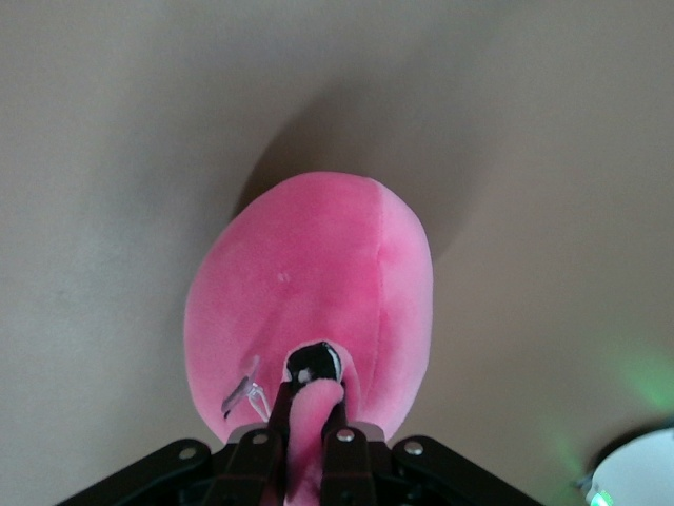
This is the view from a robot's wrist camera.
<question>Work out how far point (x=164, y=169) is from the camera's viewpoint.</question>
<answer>Around 266 mm.</answer>
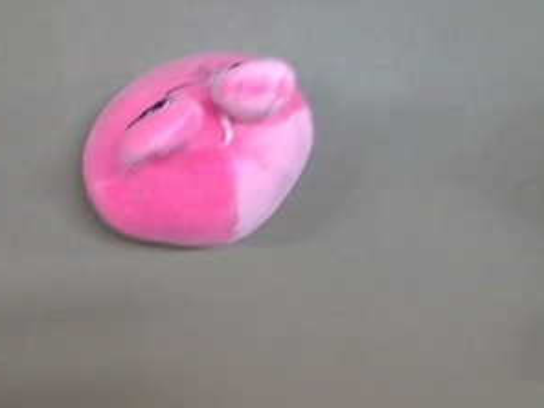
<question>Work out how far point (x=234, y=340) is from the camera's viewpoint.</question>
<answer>Around 673 mm.</answer>
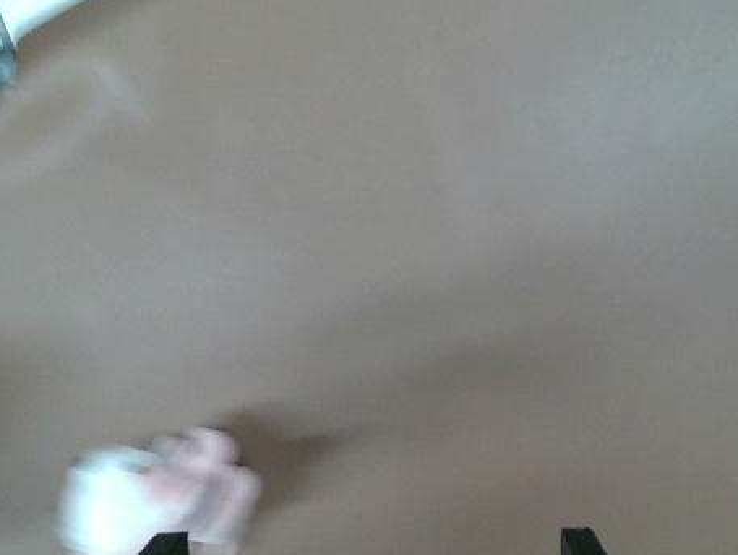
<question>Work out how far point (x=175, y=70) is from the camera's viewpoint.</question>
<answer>Around 666 mm.</answer>
